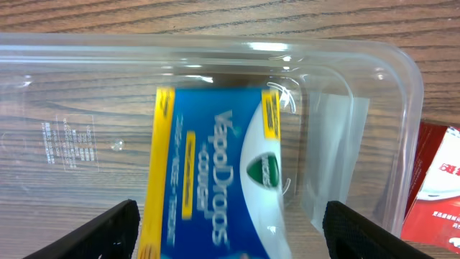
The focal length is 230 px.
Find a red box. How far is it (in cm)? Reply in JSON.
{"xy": [432, 222], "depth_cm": 16.8}
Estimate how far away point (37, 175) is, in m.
0.197
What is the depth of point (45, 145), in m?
0.191
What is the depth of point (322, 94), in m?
0.180
